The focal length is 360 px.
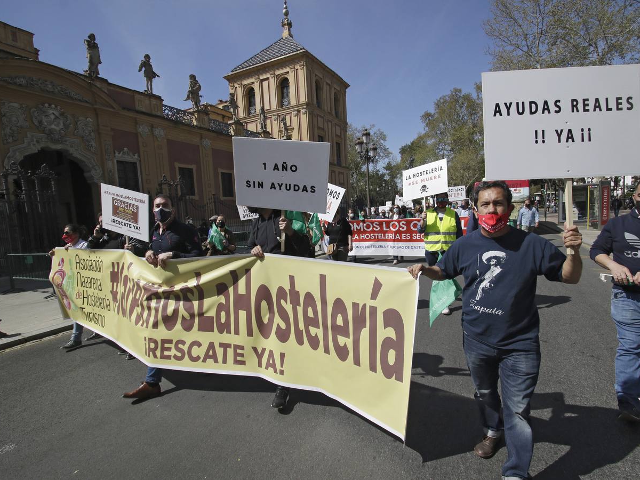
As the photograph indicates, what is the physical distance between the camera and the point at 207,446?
2730 millimetres

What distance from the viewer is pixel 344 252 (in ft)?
25.1

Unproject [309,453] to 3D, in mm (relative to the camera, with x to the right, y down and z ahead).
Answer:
(-75, 1538, 2586)

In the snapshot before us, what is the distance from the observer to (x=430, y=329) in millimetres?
4918

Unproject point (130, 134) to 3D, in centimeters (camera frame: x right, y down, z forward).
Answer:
(-906, -503, 1708)

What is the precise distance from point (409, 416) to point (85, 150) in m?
17.0

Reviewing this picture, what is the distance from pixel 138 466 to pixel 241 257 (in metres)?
1.73

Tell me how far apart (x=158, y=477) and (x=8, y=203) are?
10.8 metres

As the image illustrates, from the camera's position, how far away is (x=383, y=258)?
12504 millimetres

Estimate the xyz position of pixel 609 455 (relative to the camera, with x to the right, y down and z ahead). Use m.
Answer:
(1.91, 1.42, 2.37)

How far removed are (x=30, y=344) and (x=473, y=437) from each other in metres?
6.25

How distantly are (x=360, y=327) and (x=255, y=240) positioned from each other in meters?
1.60

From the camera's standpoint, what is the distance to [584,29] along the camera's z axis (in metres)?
16.2

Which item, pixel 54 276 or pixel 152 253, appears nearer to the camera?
pixel 152 253

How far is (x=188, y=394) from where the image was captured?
11.7 ft

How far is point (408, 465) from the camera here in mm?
2405

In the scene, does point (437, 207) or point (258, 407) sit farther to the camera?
point (437, 207)

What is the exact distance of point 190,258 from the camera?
3.51 meters

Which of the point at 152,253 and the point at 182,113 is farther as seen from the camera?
the point at 182,113

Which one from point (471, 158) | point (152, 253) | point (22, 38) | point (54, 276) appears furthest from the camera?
point (471, 158)

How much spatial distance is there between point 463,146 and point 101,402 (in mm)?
50194

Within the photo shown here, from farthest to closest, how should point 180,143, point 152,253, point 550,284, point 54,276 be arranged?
point 180,143
point 550,284
point 54,276
point 152,253

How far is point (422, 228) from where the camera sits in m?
6.35
